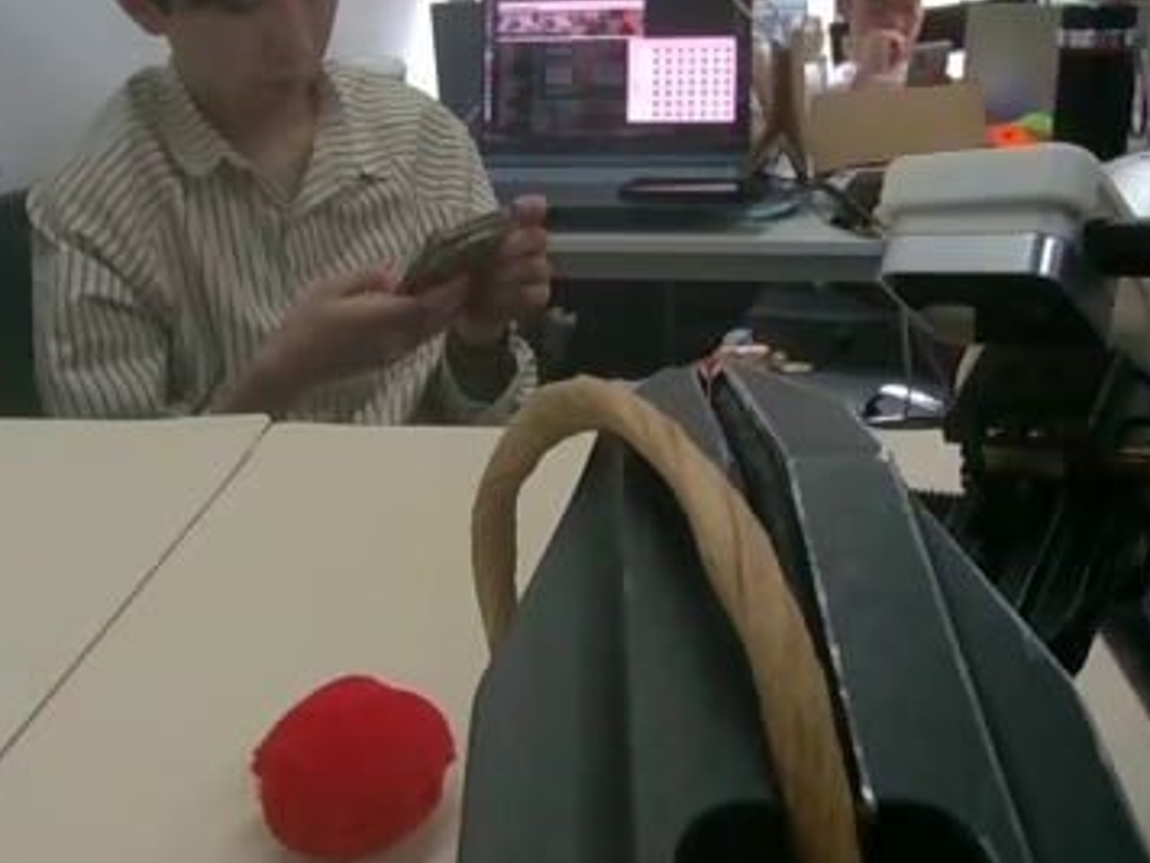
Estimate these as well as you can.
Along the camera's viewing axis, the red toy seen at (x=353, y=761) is 41cm out.
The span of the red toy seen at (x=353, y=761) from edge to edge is 6cm.
